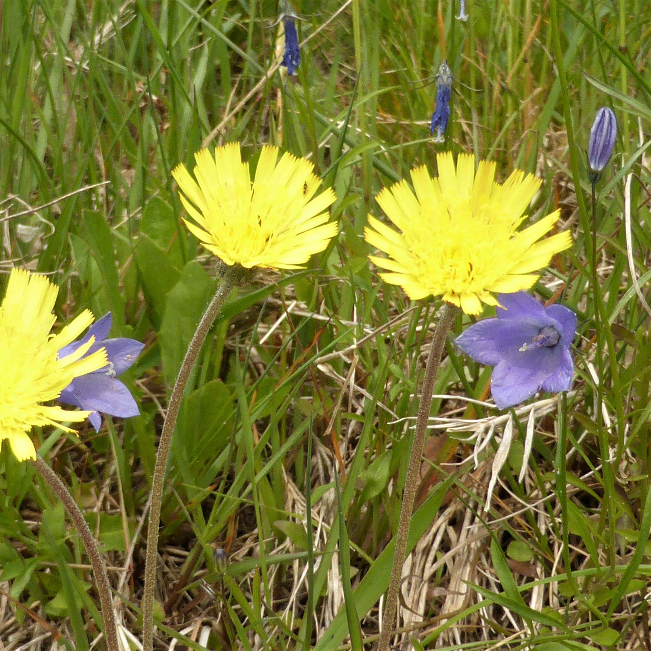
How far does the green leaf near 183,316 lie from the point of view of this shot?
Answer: 0.302 m
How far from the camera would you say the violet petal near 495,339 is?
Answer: 0.253 m
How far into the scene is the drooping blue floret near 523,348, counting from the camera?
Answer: 0.255 m
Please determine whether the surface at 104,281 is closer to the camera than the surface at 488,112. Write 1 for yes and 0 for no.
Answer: 1
